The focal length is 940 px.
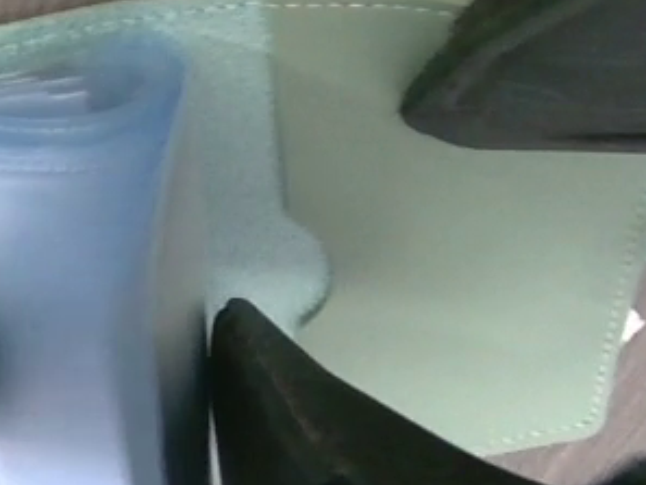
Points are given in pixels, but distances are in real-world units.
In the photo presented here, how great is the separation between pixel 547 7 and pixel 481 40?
16 millimetres

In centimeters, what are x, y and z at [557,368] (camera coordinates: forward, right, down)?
(19.3, 4.3, 2.4)

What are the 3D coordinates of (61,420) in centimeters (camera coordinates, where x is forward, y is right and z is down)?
(13.8, -3.9, 2.7)

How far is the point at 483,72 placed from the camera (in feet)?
0.41

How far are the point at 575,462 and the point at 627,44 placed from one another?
127mm

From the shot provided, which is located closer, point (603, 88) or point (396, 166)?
point (603, 88)

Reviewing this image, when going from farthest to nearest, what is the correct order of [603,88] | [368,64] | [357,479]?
[368,64], [603,88], [357,479]

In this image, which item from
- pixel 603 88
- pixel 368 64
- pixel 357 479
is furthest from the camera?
pixel 368 64

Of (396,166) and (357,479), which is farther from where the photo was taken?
(396,166)

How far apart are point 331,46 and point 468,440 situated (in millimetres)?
92

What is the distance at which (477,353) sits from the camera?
0.617ft

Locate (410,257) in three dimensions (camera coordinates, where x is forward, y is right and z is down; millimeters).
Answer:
(173, 14, 2)

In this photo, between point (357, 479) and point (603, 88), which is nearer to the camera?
point (357, 479)

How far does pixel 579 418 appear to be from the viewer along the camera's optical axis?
203mm

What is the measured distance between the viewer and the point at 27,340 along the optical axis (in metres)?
0.13

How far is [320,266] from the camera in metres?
0.17

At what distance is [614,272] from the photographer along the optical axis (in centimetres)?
18.1

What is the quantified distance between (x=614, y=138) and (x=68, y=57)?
7.5 cm

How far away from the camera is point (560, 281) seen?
0.592 feet

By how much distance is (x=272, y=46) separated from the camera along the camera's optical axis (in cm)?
14.3

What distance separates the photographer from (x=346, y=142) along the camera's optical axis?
15.6 cm

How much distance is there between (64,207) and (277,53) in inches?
1.67

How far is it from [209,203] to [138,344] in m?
0.04
